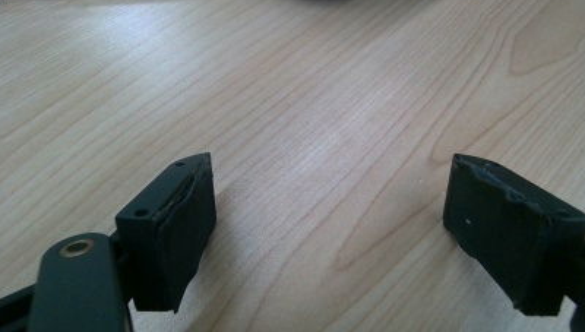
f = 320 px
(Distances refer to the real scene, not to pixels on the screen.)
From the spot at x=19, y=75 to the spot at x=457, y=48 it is 0.186 m.
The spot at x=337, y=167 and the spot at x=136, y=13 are 0.122 m apart.
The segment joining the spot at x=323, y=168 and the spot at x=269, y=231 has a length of 0.029 m.
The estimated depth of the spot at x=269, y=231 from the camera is 0.101 m.
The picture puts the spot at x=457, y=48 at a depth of 0.136 m.
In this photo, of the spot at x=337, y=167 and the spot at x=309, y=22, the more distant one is the spot at x=309, y=22.
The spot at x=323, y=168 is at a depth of 0.111 m.
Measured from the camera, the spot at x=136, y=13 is 0.151 m away.
